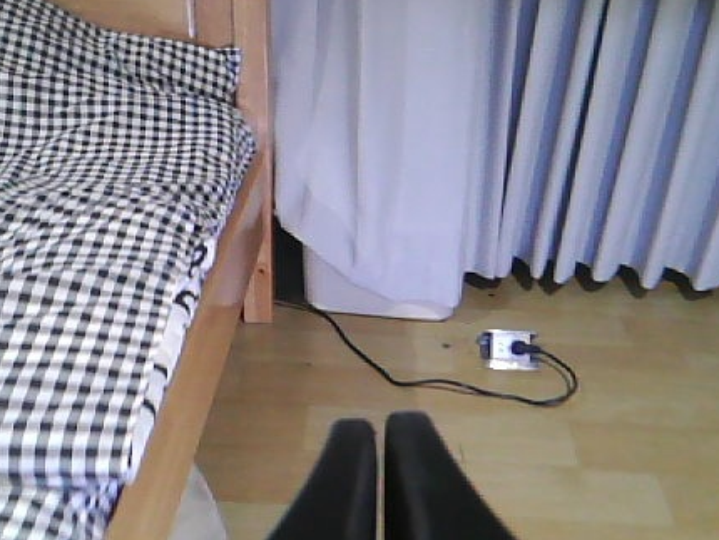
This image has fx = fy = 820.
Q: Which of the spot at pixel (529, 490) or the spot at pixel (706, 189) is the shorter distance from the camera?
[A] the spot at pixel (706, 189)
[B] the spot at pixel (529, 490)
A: [B]
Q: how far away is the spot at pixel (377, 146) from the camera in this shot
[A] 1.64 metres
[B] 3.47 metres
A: [A]
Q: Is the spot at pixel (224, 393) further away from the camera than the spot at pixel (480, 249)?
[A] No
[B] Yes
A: [A]
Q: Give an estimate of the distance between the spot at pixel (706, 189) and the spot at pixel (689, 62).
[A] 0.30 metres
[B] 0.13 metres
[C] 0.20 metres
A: [A]
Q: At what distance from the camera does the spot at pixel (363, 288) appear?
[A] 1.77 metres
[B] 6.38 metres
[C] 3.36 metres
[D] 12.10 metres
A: [A]
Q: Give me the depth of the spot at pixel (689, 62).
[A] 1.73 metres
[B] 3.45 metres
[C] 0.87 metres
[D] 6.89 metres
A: [A]
